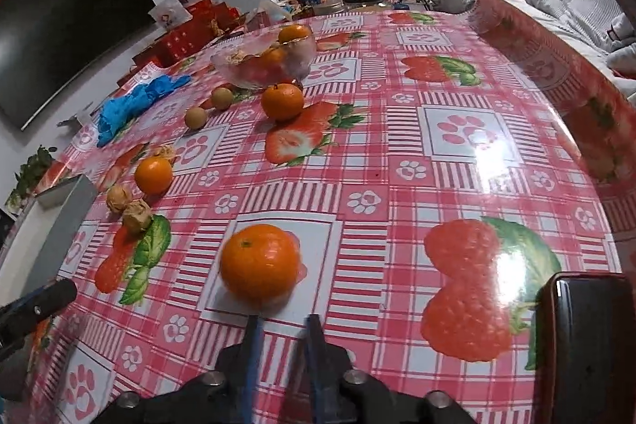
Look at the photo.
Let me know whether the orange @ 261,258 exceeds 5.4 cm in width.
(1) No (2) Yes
1
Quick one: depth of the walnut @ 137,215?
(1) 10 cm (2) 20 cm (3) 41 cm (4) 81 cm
2
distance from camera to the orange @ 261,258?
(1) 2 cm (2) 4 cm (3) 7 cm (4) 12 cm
4
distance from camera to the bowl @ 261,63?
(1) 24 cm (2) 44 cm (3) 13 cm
1
